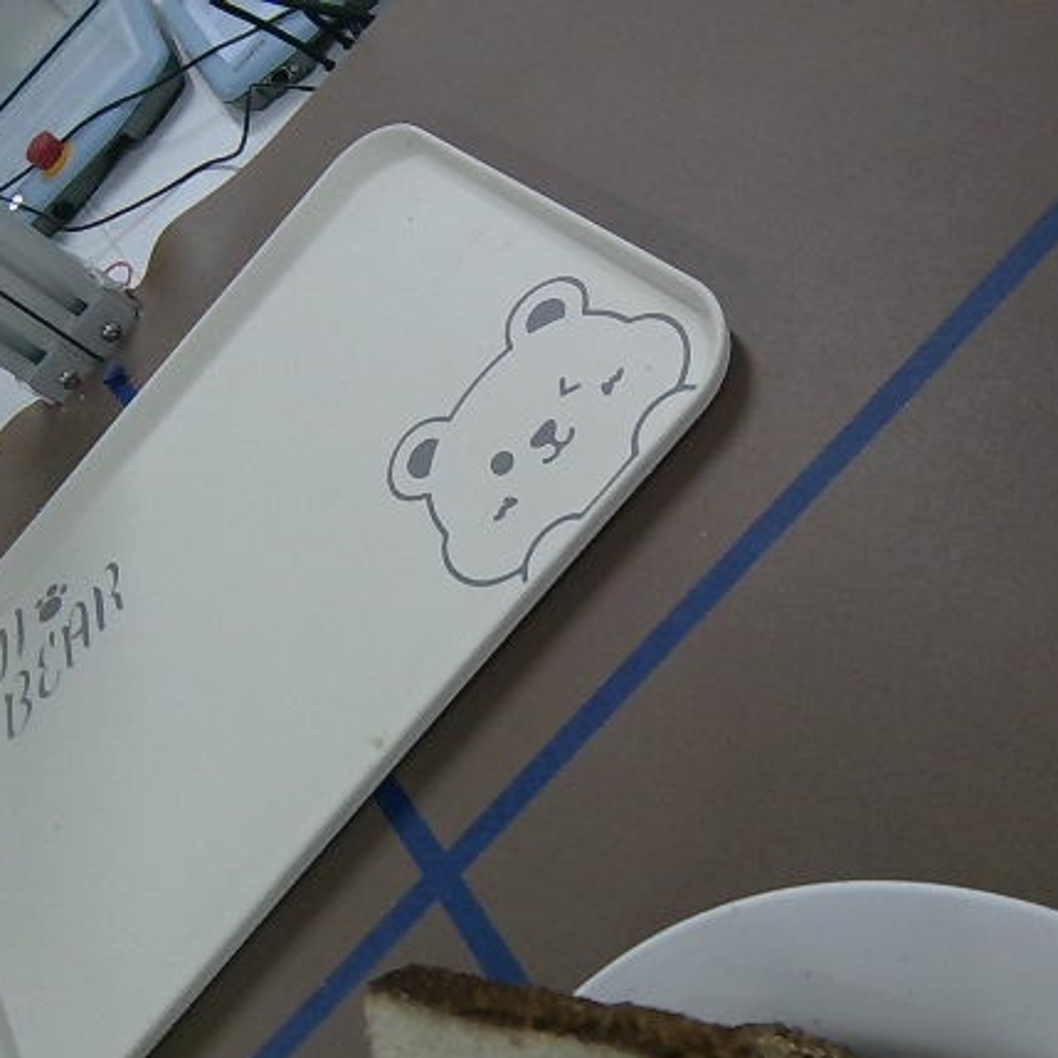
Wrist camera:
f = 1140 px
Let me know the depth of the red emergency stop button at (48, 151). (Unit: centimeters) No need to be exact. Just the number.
91
